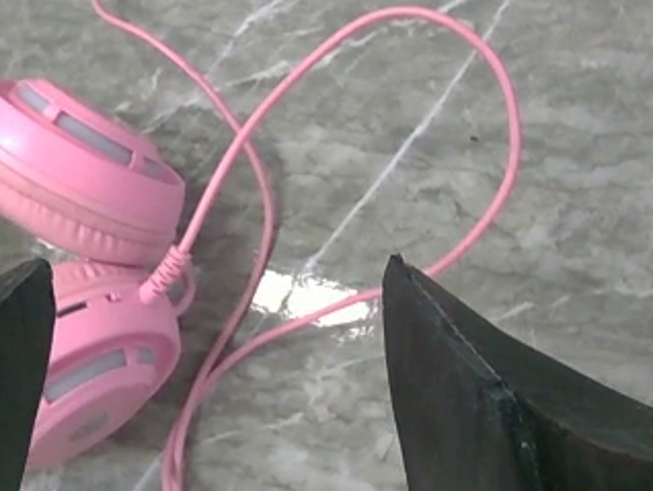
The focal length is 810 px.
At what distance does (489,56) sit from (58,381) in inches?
9.28

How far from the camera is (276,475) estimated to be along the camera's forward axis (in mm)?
348

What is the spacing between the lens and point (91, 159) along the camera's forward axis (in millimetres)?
291

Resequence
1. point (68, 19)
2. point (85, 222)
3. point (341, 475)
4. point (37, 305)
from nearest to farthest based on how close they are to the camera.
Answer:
point (37, 305), point (85, 222), point (341, 475), point (68, 19)

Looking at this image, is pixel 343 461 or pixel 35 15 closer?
pixel 343 461

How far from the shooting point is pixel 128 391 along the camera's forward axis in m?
0.306

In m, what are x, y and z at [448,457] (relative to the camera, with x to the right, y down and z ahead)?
(0.015, 0.027, 0.108)

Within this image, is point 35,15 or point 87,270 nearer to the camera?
point 87,270

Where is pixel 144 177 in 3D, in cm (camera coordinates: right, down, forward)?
(-7.1, -2.6, 30.7)

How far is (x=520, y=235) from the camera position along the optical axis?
35.5 cm

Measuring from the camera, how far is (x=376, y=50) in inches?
15.29

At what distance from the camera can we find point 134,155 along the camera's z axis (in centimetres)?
31.0

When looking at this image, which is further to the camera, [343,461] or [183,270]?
[343,461]

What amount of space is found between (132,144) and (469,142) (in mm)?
151

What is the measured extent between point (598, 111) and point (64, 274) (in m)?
0.236

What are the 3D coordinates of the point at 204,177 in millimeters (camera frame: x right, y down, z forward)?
(-60, -33, 388)

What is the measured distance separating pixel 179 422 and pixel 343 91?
170mm

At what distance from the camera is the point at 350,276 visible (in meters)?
0.363

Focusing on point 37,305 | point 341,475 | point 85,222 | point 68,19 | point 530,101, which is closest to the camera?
point 37,305

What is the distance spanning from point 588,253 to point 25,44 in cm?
30.8

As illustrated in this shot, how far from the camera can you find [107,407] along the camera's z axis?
0.307 metres

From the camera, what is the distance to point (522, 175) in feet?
1.184

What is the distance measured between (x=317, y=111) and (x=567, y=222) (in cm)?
12.3
